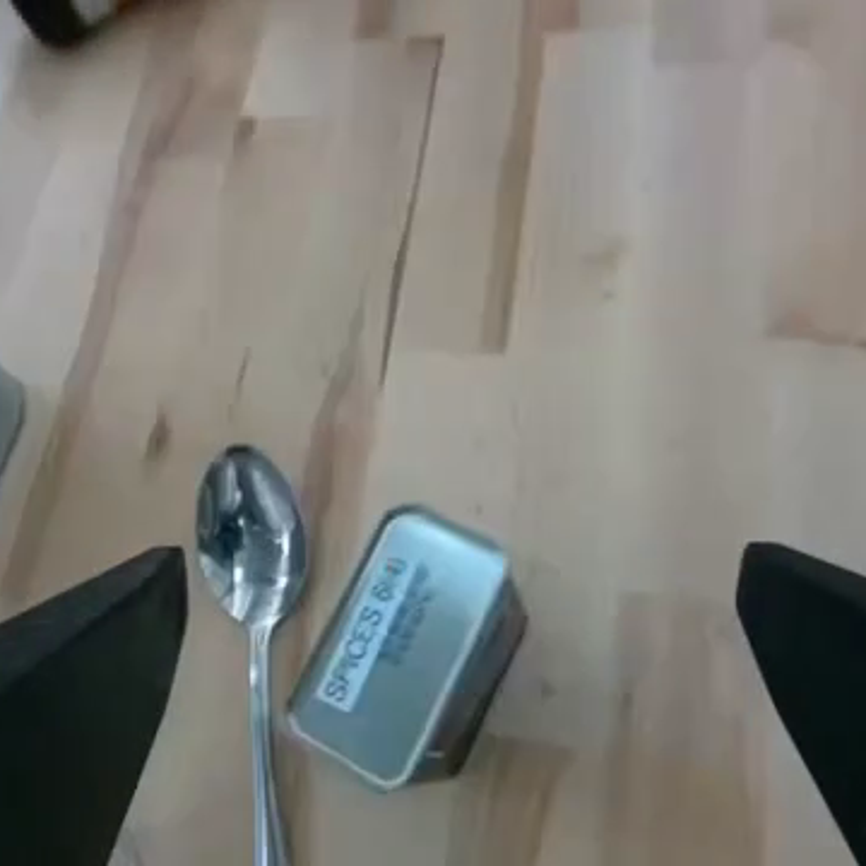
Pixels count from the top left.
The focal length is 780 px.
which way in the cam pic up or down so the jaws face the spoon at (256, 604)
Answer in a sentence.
Aiming the end effector at the spoon at (256, 604) requires, in the camera image, a move down.

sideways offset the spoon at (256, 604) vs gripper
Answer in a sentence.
The side offset from the fingertips to the spoon at (256, 604) works out to 56mm to the left.

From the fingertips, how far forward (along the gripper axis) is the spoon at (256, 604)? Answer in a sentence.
Along the tool axis, the spoon at (256, 604) sits beyond the tool tip by 124mm.

